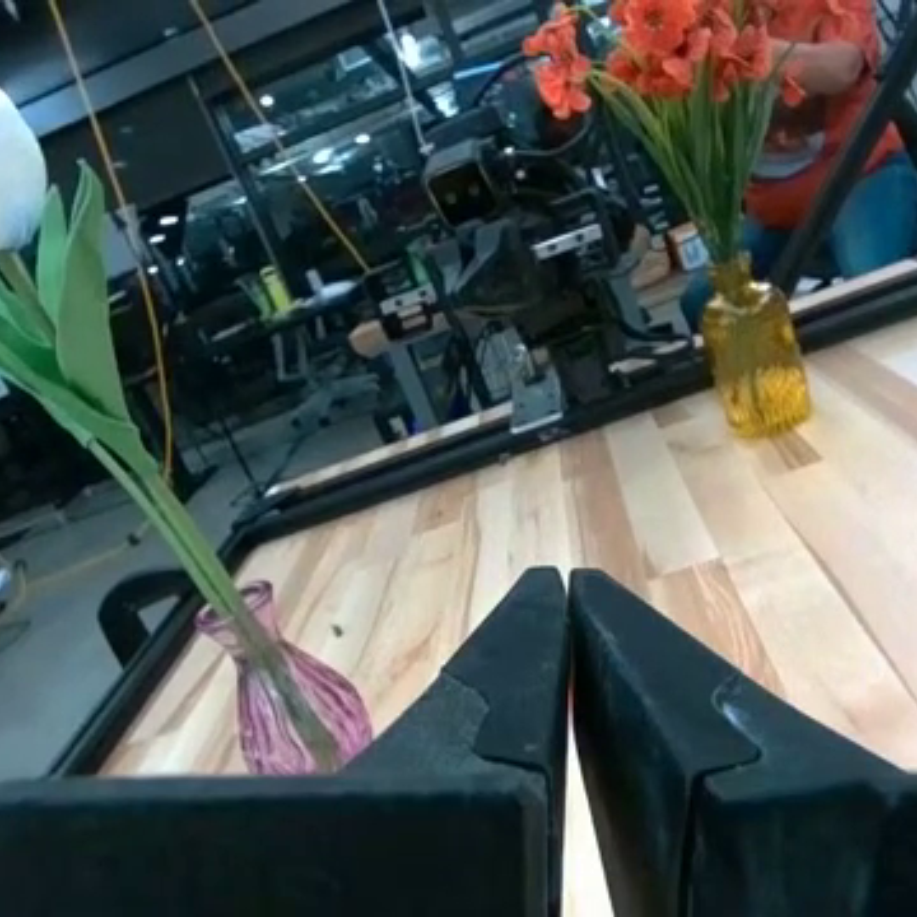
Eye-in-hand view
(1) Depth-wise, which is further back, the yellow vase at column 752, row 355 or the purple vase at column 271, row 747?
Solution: the yellow vase
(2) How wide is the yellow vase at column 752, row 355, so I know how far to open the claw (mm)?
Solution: 61mm
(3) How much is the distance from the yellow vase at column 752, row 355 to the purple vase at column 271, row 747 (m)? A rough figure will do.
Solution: 0.41m
